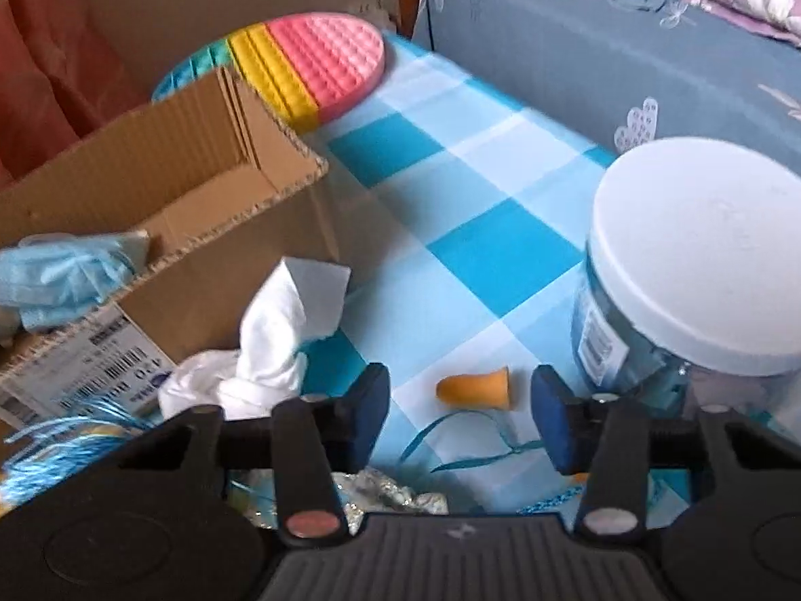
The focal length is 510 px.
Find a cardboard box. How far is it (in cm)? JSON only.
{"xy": [149, 180], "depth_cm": 24.6}
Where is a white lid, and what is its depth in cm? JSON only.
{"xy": [722, 262], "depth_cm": 13.8}
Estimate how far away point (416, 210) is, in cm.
26.0
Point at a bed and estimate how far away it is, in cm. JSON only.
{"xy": [671, 72], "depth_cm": 57.3}
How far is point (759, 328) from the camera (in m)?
0.123
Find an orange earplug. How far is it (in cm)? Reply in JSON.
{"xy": [476, 387], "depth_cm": 18.2}
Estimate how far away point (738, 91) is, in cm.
53.7
